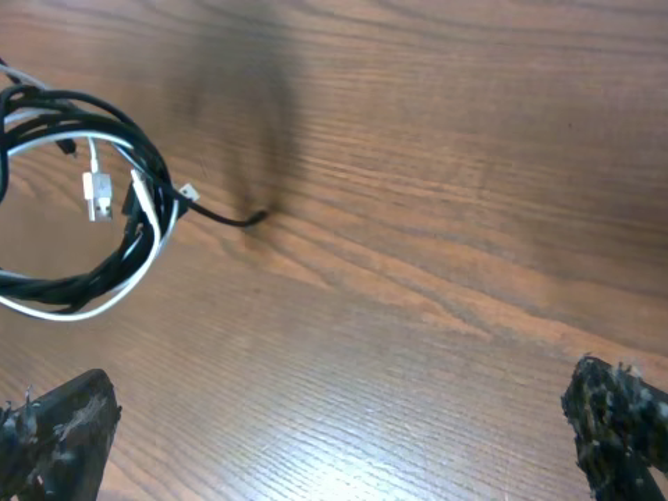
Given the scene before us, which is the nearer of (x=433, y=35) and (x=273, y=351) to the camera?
(x=273, y=351)

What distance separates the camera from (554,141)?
28.1cm

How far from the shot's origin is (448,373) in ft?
0.877

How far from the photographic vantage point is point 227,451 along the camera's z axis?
0.997 feet

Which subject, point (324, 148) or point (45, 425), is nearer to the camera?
point (45, 425)

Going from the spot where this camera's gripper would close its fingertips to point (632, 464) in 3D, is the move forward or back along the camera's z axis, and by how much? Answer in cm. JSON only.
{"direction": "back", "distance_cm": 2.2}

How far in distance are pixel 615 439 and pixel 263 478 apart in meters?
0.260

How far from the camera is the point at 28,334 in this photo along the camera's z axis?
400 millimetres

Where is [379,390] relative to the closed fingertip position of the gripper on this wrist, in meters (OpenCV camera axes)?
(0.029, 0.052, 0.184)

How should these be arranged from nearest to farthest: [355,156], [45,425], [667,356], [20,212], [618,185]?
[45,425] → [667,356] → [618,185] → [355,156] → [20,212]

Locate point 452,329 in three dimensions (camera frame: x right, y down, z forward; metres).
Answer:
(0.072, 0.047, 0.273)

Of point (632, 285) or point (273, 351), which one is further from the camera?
point (273, 351)

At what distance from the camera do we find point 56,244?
418 mm

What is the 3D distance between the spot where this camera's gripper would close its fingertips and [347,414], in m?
0.199

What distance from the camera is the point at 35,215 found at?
1.441ft

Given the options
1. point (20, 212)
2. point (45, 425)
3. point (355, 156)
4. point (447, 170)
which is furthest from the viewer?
point (20, 212)

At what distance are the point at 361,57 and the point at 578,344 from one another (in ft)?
0.827

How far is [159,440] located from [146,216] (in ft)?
0.629

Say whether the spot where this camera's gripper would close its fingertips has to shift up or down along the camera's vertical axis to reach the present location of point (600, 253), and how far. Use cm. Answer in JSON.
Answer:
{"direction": "up", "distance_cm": 3.2}

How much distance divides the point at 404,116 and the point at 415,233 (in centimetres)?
8.8

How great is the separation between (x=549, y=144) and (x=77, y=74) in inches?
18.45

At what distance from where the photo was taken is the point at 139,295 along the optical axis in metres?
0.365

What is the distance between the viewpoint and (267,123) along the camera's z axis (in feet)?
1.198

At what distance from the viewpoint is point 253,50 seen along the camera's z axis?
39.1cm

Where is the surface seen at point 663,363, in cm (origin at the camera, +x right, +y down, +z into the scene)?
(16.9, 5.8, 23.2)

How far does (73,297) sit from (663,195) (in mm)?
312

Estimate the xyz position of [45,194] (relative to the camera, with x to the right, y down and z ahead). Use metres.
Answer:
(-0.287, -0.056, 0.442)
